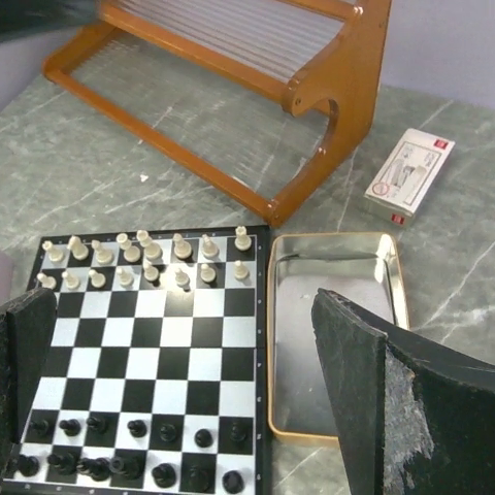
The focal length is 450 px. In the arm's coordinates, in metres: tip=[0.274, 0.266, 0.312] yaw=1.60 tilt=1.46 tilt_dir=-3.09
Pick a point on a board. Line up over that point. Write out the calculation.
Board: at (157, 361)
Going straight down, the gripper lands at: (259, 447)
Offset right in the picture ≈ -0.096 m
Offset up in the picture ≈ 0.081 m
Picture right, in the arm's axes = (cos(yaw), sin(yaw)) = (cos(1.60), sin(1.60)) = (-0.029, 1.000)
Picture up, in the arm's axes = (-sin(yaw), cos(yaw)) = (-1.000, -0.029)
Move = offset right * picture right + offset up * picture up = -0.096 * (-0.029, 1.000) + 0.081 * (-1.000, -0.029) = (-0.078, -0.098) m
Goal = tip + move = (0.274, 0.266) + (-0.078, -0.098) = (0.196, 0.168) m
Length of the move = sqrt((-0.078)^2 + (-0.098)^2) = 0.125 m
Lined up before moving (within 0.02 m)? 0.125 >= 0.02, so no
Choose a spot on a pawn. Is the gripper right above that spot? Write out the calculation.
Pawn: at (96, 275)
Going straight down, the gripper lands at: (259, 447)
Offset right in the picture ≈ -0.167 m
Offset up in the picture ≈ 0.179 m
Picture right, in the arm's axes = (cos(yaw), sin(yaw)) = (cos(1.60), sin(1.60)) = (-0.029, 1.000)
Picture up, in the arm's axes = (-sin(yaw), cos(yaw)) = (-1.000, -0.029)
Move = offset right * picture right + offset up * picture up = -0.167 * (-0.029, 1.000) + 0.179 * (-1.000, -0.029) = (-0.174, -0.172) m
Goal = tip + move = (0.274, 0.266) + (-0.174, -0.172) = (0.100, 0.094) m
Length of the move = sqrt((-0.174)^2 + (-0.172)^2) = 0.245 m
Lined up (within 0.02 m)? 0.245 >= 0.02, so no
